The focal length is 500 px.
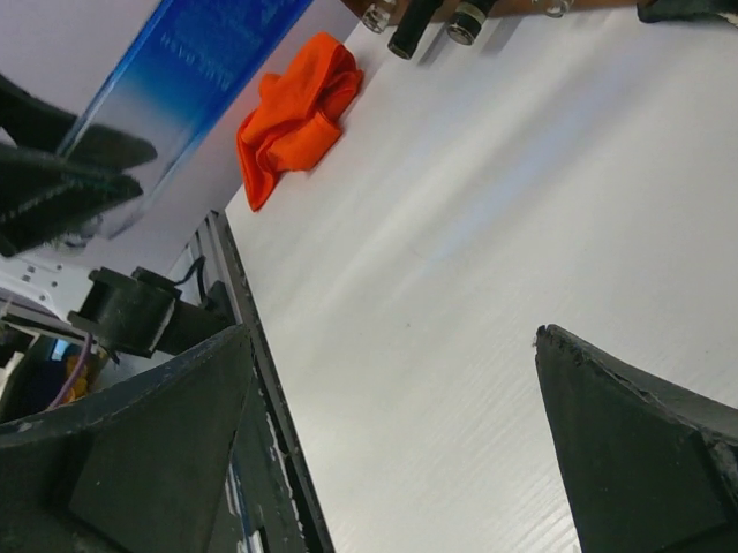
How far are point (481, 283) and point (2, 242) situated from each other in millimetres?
299

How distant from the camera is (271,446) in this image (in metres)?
0.455

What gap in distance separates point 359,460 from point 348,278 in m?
0.175

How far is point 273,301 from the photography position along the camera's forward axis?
22.55 inches

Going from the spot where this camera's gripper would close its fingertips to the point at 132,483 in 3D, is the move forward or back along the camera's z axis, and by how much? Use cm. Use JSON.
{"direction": "back", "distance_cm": 6.5}

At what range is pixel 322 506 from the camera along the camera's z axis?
380mm

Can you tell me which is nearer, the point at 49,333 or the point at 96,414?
the point at 96,414

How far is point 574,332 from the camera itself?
0.941 ft

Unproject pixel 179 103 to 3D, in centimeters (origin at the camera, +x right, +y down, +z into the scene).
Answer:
(-11.1, -10.2, 29.9)

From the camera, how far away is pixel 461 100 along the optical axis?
1.529 feet

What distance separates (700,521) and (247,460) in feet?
1.505

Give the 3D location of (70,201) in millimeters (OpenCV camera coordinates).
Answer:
(-178, -45, 308)

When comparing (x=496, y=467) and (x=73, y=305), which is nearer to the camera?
(x=496, y=467)

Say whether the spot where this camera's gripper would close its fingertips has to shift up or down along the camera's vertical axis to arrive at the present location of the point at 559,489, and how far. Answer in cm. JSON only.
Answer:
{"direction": "down", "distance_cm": 9.5}

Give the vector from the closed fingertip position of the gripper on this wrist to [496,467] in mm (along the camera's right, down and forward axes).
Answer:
(68, 95, 138)

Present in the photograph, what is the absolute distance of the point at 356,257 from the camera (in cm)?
48.6

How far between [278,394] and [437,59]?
38.5 cm

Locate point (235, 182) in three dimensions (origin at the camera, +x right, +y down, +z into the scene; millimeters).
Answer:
(-222, -158, 850)

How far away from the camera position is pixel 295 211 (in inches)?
24.53

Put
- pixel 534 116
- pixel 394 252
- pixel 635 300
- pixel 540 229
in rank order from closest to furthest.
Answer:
pixel 635 300
pixel 540 229
pixel 534 116
pixel 394 252

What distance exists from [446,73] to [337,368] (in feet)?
1.035

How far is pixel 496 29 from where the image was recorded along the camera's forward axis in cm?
47.3

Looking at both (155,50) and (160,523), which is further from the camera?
(155,50)

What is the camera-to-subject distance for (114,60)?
0.700 metres

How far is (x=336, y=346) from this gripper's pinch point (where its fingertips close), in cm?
30.6

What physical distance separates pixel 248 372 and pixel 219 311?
1.665 ft

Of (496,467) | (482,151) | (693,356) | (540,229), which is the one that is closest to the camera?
(693,356)
